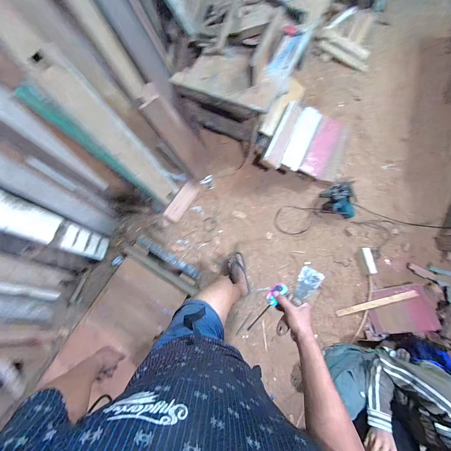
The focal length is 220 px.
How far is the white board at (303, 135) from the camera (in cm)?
132.0
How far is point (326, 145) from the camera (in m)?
1.409
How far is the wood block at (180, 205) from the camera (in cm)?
152.1
